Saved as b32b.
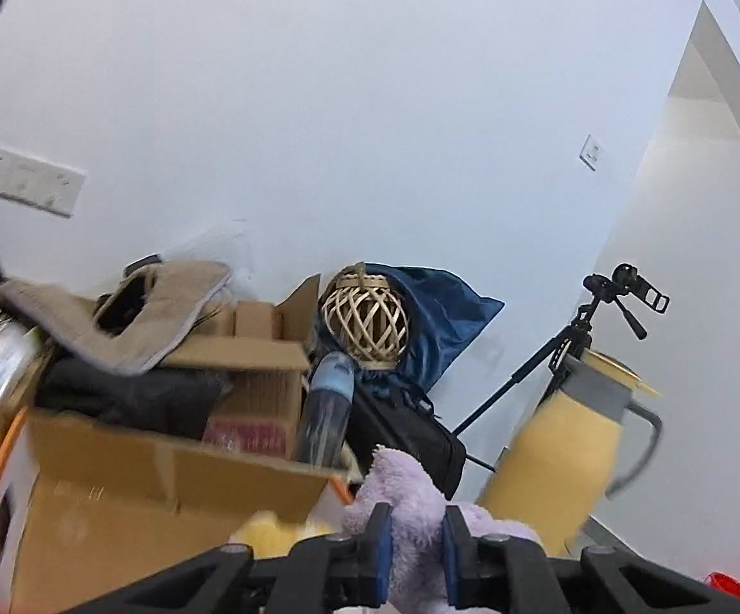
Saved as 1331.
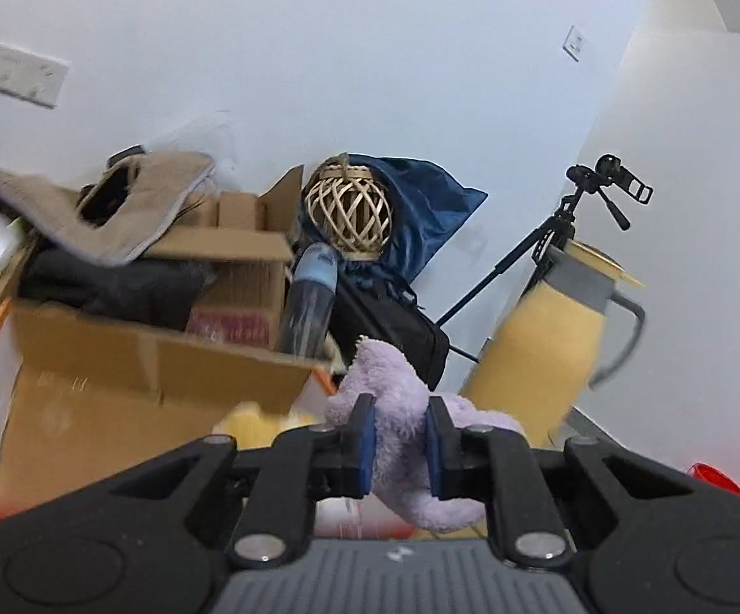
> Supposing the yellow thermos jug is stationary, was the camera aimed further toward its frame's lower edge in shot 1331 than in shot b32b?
Yes.
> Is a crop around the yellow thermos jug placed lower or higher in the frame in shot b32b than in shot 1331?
Lower.
